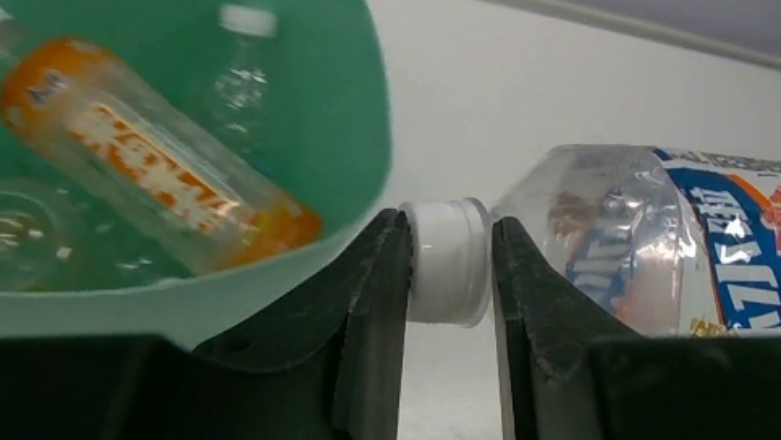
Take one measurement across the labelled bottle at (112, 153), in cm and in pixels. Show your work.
Real size ~ 5.8 cm
Edge pixels: (86, 188), (158, 94)
Apparent size = sqrt((158 - 86)**2 + (188 - 94)**2) = 118 px
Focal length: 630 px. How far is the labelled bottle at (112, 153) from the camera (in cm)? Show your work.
Distance from the camera = focal length * real size / apparent size = 630 * 5.8 / 118 = 31.0 cm
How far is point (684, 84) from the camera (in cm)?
83.3
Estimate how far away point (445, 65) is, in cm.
67.7
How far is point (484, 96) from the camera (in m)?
0.677
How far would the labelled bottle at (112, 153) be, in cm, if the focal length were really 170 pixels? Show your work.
Distance from the camera = focal length * real size / apparent size = 170 * 5.8 / 118 = 8.4 cm
